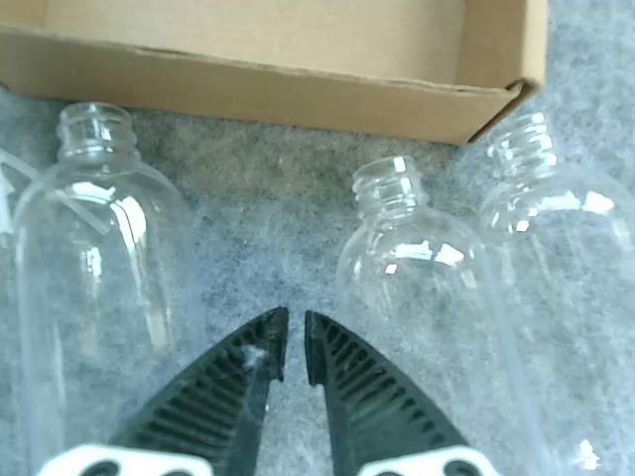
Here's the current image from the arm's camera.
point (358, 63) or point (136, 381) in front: point (136, 381)
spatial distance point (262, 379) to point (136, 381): 5.3 centimeters
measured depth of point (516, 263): 14.4 centimeters
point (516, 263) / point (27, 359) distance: 15.1 centimeters
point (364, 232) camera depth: 14.3 centimeters
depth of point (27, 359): 13.0 centimeters
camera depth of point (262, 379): 10.1 centimeters
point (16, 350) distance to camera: 13.0 centimeters
